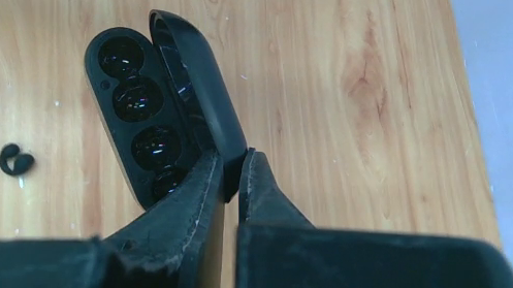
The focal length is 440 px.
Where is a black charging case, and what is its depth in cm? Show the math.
Pixel: (160, 92)
Edges: (108, 136), (227, 92)
Apparent size = √((227 − 108)² + (136 − 92)²) = 127 px
Real size ≈ 4.0 cm
Depth = focal length × real size ÷ apparent size = 440 × 4.0 ÷ 127 = 13.9 cm
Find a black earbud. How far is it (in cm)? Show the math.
Pixel: (10, 152)
Edges: (1, 152), (27, 171)
Apparent size = √((27 − 1)² + (171 − 152)²) = 32 px
Real size ≈ 2.6 cm
Depth = focal length × real size ÷ apparent size = 440 × 2.6 ÷ 32 = 35.8 cm
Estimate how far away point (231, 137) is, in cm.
13.8
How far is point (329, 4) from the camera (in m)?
0.505
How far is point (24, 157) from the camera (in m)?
0.349
